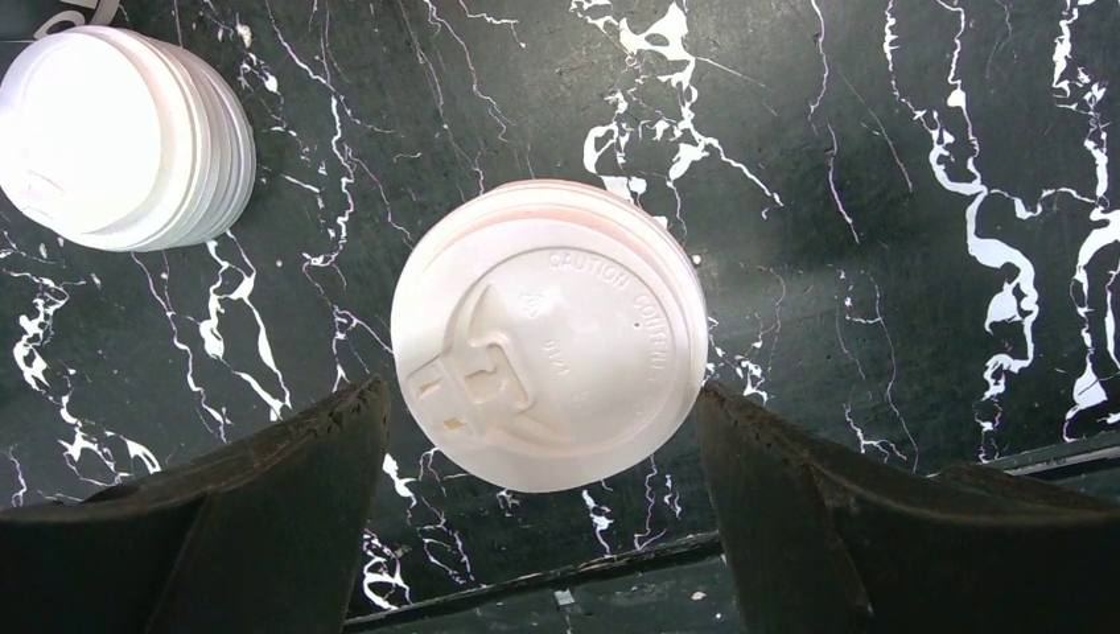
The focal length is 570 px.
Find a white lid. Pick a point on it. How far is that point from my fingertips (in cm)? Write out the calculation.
Where the fingertips would meet: at (540, 390), depth ~ 14.9 cm
White lid: at (550, 324), depth ~ 15.0 cm
Forward = object depth - fingertip depth = 15.0 - 14.9 = 0.1 cm
Right of the fingertips ~ 0.2 cm
Down from the fingertips ~ -1.7 cm
Distance = sqrt(forward**2 + right**2 + down**2) = sqrt(0.1**2 + 0.2**2 + (-1.7)**2) = 1.7 cm
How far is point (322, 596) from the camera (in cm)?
10.7
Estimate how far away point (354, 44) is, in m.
0.245
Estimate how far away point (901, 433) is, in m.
0.280
